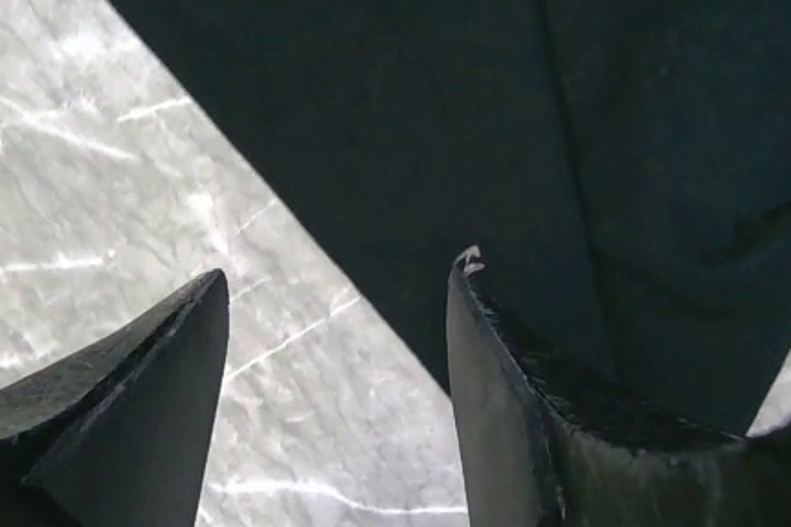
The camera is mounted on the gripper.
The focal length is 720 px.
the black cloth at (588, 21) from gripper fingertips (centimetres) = 12
